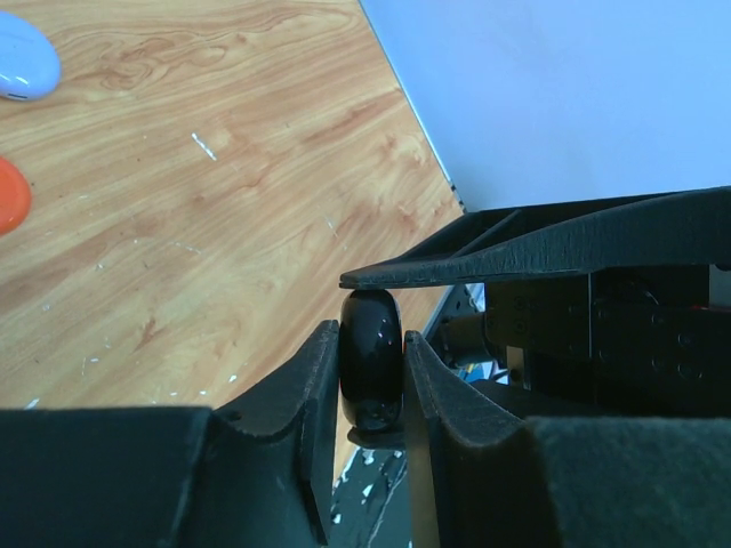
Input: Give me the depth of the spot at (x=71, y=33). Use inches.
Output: 12 inches
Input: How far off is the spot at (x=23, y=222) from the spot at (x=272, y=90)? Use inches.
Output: 10 inches
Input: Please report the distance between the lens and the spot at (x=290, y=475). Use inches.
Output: 3 inches
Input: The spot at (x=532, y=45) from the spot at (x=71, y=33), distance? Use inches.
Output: 22 inches
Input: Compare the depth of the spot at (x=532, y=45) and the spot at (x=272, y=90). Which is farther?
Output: the spot at (x=532, y=45)
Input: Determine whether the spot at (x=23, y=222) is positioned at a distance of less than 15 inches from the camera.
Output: yes
